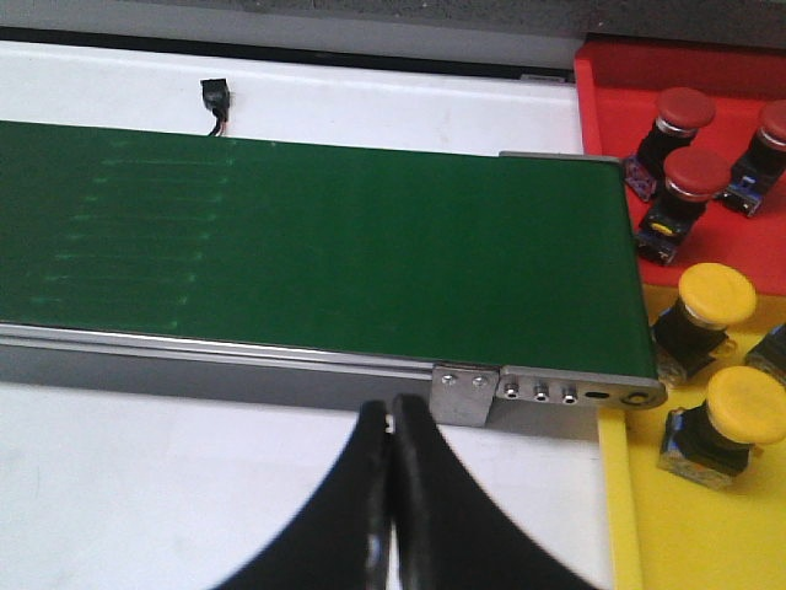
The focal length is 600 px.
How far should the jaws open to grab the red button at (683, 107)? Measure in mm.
It measures about 35 millimeters.
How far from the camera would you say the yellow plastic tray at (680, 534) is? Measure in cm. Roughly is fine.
Somewhere near 32 centimeters.
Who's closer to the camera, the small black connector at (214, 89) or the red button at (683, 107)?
I'd say the red button.
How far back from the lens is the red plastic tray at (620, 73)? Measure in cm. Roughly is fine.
That's 52 centimeters.
